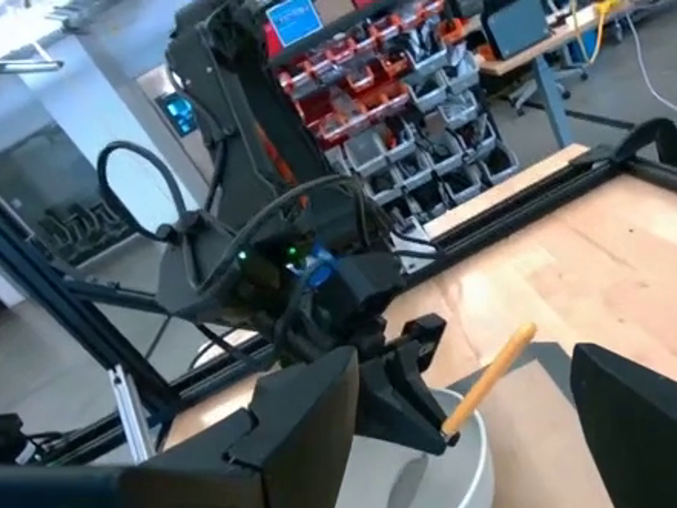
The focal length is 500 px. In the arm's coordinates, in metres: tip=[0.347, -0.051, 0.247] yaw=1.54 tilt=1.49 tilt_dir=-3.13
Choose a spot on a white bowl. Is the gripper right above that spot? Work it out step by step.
White bowl: at (462, 465)
Going straight down, the gripper lands: below the picture
Error right in the picture ≈ -0.081 m
Error up in the picture ≈ 0.189 m
Picture right, in the arm's axes = (cos(yaw), sin(yaw)) = (cos(1.54), sin(1.54)) = (0.031, 1.000)
Picture up, in the arm's axes = (-sin(yaw), cos(yaw)) = (-1.000, 0.031)
Move = error right × picture right + error up × picture up = -0.081 × (0.031, 1.000) + 0.189 × (-1.000, 0.031) = (-0.192, -0.075) m
Goal = tip + move = (0.347, -0.051) + (-0.192, -0.075) = (0.155, -0.126) m
Distance to move = √((-0.192)² + (-0.075)²) = 0.206 m
Lined up (within 0.02 m)? 0.206 ≥ 0.02, so no
